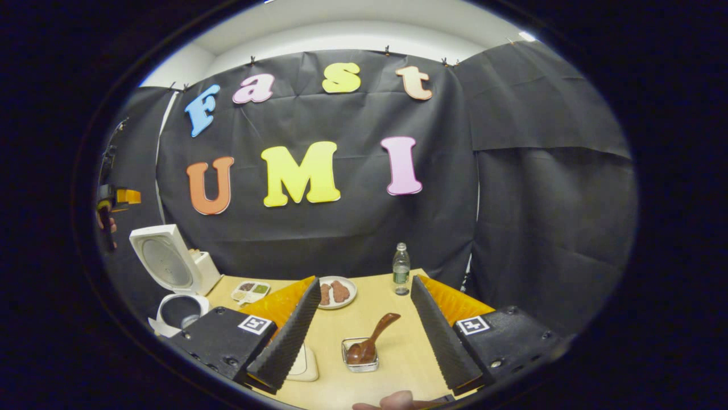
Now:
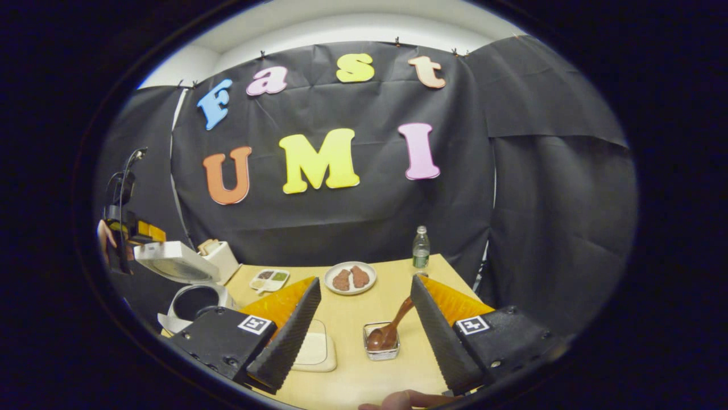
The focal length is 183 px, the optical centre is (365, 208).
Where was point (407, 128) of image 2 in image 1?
[390, 142]
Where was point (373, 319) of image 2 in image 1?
[352, 334]
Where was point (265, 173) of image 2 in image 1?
[246, 185]
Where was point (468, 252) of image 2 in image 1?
[450, 265]
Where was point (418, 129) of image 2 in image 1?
[402, 143]
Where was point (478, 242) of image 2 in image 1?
[460, 255]
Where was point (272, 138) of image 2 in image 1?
[255, 148]
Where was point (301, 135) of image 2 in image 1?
[283, 147]
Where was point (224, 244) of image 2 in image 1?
[205, 254]
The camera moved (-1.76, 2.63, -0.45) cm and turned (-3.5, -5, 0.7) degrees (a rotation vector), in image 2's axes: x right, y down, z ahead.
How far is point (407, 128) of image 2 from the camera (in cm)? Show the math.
In image 1: (390, 142)
Lens distortion: too large to triangulate
Estimated depth ≈ 79.0 cm
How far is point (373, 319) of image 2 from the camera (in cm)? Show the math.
In image 1: (352, 334)
Lens distortion: too large to triangulate
Estimated depth ≈ 44.0 cm
